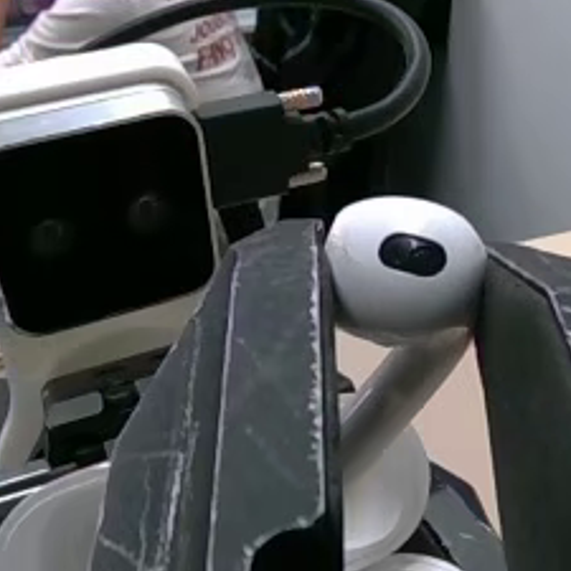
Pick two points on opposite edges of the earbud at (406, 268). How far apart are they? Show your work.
True size ≈ 1.5 cm
Opposite edges: (406, 199), (406, 341)
Size in pixels = 341 − 199 = 142 px
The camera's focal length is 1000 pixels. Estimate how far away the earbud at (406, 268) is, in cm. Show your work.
Depth = focal length × true size / size in pixels = 1000 × 1.5 / 142 = 10.6 cm
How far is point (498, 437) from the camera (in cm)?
8.8
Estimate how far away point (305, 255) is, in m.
0.086
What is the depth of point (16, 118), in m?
0.177
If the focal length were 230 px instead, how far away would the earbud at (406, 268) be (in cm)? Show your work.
Depth = focal length × true size / size in pixels = 230 × 1.5 / 142 = 2.4 cm
